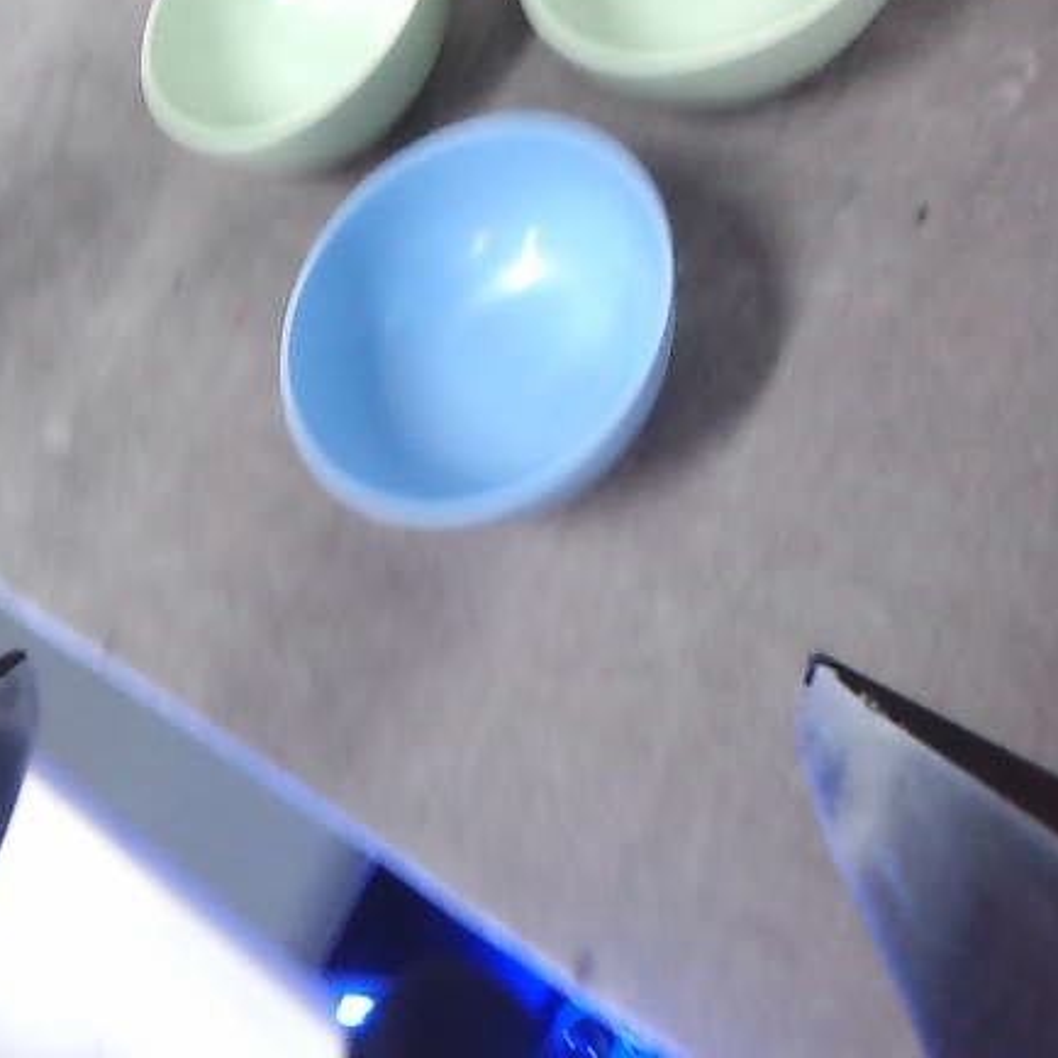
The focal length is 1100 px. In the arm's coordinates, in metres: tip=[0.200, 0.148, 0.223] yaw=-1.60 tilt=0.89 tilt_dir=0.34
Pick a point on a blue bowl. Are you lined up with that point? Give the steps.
Blue bowl: at (483, 308)
Where the gripper would land if lowered vertically: (727, 864)
Error right in the picture ≈ -0.065 m
Error up in the picture ≈ 0.194 m
Picture right, in the arm's axes = (cos(yaw), sin(yaw)) = (cos(-1.60), sin(-1.60)) = (-0.029, -1.000)
Picture up, in the arm's axes = (-sin(yaw), cos(yaw)) = (1.000, -0.029)
Move = error right * picture right + error up * picture up = -0.065 * (-0.029, -1.000) + 0.194 * (1.000, -0.029) = (0.196, 0.059) m
Goal = tip + move = (0.200, 0.148) + (0.196, 0.059) = (0.396, 0.207) m
Length of the move = sqrt(0.196^2 + 0.059^2) = 0.205 m
Lined up (within 0.02 m)? 0.205 >= 0.02, so no
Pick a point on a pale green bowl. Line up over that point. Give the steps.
Pale green bowl: at (298, 10)
Where the gripper would land if lowered vertically: (727, 864)
Error right in the picture ≈ -0.143 m
Error up in the picture ≈ 0.358 m
Picture right, in the arm's axes = (cos(yaw), sin(yaw)) = (cos(-1.60), sin(-1.60)) = (-0.029, -1.000)
Picture up, in the arm's axes = (-sin(yaw), cos(yaw)) = (1.000, -0.029)
Move = error right * picture right + error up * picture up = -0.143 * (-0.029, -1.000) + 0.358 * (1.000, -0.029) = (0.362, 0.133) m
Goal = tip + move = (0.200, 0.148) + (0.362, 0.133) = (0.562, 0.281) m
Length of the move = sqrt(0.362^2 + 0.133^2) = 0.386 m
Lined up already (within 0.02 m)? 0.386 >= 0.02, so no
